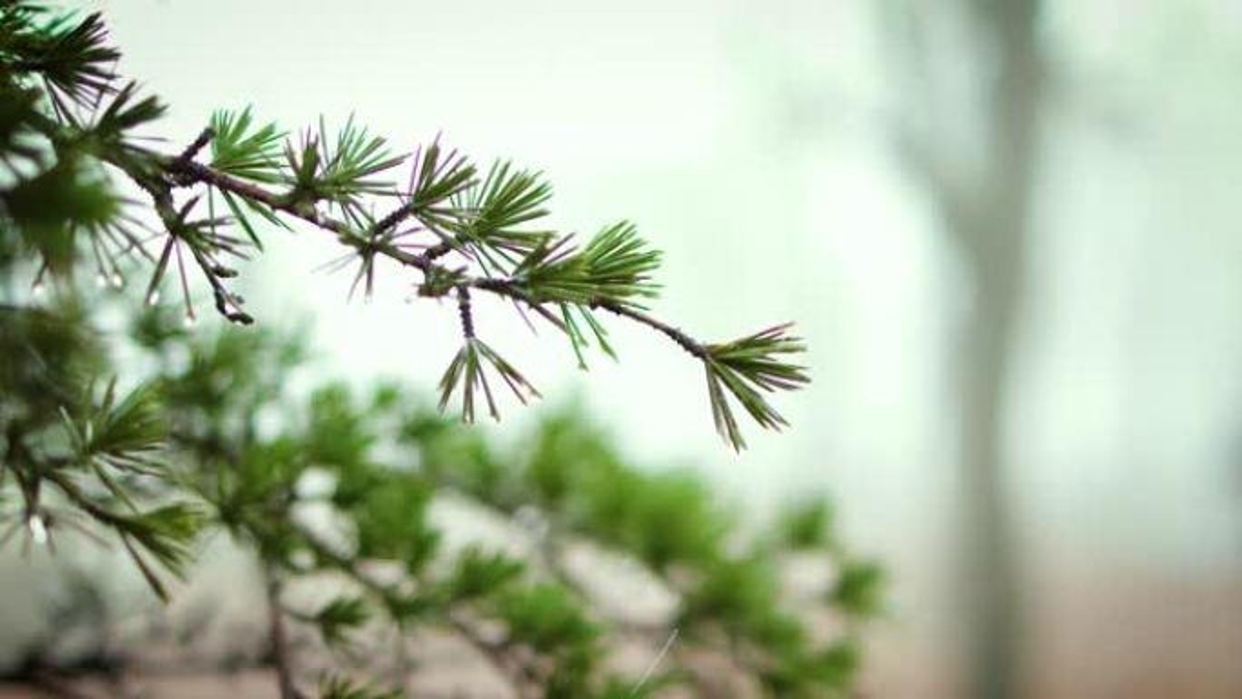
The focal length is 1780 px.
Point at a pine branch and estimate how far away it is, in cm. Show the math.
Position in the image: (436, 215)
Edge pixels: (44, 127), (801, 373)
Size in the image = sqrt((801 - 44)^2 + (373 - 127)^2) = 796 px
Real size: about 16.5 cm
Depth = focal length * real size / size in the image = 1780 * 16.5 / 796 = 36.9 cm
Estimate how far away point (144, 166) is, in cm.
34.8
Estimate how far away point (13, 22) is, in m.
0.382
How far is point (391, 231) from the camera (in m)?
0.365
